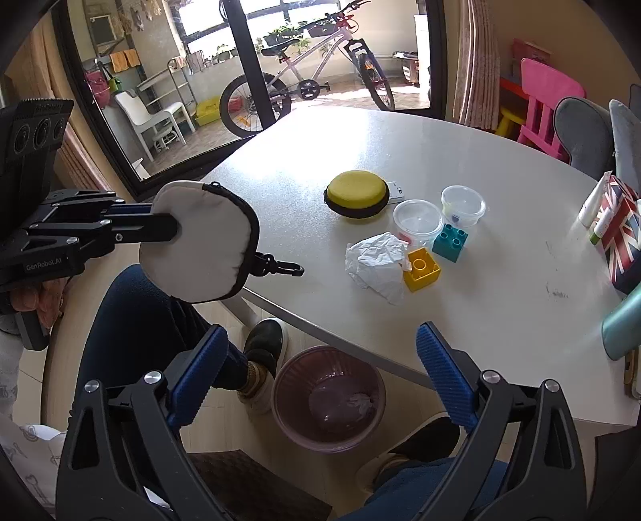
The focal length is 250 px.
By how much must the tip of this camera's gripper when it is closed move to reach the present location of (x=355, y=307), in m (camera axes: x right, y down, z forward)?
(0.033, 0.010, 0.107)

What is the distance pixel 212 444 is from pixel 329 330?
2.115ft

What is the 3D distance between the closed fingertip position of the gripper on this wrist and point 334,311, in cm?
11.0

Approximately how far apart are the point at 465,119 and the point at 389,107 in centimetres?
59.6

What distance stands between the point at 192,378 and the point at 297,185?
34.3 centimetres

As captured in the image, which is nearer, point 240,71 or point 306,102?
point 306,102

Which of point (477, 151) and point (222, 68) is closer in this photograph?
point (477, 151)

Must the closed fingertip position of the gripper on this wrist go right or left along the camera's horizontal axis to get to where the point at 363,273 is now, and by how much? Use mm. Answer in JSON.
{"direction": "right", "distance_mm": 39}

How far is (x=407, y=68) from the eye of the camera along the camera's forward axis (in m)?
1.83

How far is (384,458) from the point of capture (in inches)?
15.72

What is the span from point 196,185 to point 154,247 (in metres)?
0.05

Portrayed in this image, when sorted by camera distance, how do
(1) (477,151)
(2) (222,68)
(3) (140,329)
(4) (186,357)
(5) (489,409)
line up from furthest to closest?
(2) (222,68), (1) (477,151), (3) (140,329), (4) (186,357), (5) (489,409)

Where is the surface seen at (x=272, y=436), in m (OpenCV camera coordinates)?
(-0.130, 0.472, 0.527)

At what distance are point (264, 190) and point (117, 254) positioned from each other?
1470mm

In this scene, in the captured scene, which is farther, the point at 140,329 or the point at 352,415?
the point at 352,415

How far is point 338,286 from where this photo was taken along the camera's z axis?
254 millimetres

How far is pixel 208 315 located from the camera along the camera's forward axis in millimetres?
808

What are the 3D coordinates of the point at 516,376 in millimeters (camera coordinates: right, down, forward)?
(181, 108, 155)

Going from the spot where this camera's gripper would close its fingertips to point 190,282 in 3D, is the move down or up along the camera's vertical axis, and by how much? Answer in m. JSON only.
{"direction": "up", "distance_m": 0.021}

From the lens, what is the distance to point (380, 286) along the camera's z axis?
0.22 meters

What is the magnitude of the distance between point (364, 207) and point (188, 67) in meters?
3.17

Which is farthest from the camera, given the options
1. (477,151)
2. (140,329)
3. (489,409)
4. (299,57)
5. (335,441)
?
(299,57)

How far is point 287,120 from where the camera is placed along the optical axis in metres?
0.58

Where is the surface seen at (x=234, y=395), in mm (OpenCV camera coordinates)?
(-251, 398, 611)

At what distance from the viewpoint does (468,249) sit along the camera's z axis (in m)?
0.25

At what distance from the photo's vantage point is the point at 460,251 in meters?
0.23

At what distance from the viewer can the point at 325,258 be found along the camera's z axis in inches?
10.99
